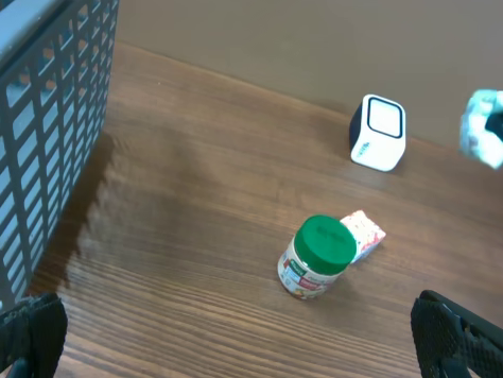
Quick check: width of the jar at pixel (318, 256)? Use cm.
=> 6.3 centimetres
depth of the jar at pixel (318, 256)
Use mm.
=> 360 millimetres
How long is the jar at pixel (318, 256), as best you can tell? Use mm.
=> 102 millimetres
